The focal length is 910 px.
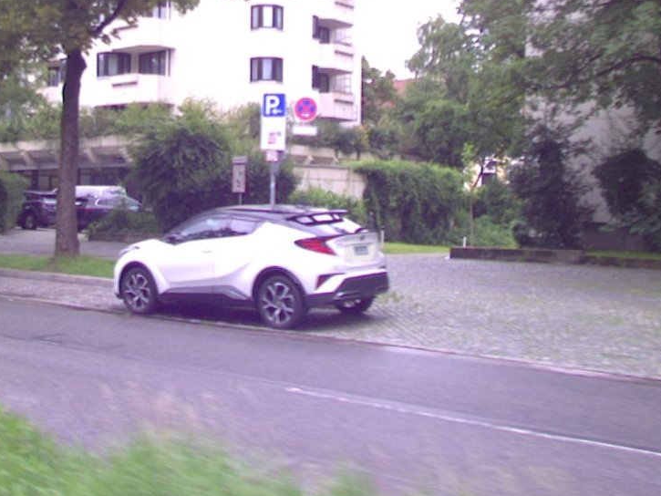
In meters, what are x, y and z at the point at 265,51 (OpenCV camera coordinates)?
(-3.55, -10.33, 48.65)

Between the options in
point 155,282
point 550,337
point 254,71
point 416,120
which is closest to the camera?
point 550,337

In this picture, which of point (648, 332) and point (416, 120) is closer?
point (648, 332)

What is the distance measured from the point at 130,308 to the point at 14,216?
23565 millimetres

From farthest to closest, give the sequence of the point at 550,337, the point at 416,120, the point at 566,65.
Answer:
1. the point at 416,120
2. the point at 566,65
3. the point at 550,337

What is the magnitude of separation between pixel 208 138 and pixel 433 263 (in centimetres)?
1037

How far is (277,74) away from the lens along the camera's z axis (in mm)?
49290

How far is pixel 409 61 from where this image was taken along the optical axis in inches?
2827

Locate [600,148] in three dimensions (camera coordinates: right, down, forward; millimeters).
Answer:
(6876, -2545, 24232)

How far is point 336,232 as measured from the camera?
37.5 ft

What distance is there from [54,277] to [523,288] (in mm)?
8708

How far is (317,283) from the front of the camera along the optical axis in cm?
1117

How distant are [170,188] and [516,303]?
1601cm

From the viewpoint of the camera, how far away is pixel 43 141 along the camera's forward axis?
4448cm

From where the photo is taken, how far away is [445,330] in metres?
11.5

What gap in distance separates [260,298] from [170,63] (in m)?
36.2

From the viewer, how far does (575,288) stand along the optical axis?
15.5m

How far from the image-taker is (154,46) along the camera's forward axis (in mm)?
44536

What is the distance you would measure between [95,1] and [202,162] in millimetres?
10690

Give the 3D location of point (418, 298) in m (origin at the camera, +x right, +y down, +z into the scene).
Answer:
(1.29, 0.73, 14.14)

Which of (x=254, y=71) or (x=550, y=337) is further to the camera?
(x=254, y=71)

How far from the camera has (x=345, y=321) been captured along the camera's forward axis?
1226cm

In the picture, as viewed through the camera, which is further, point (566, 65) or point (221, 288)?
point (566, 65)
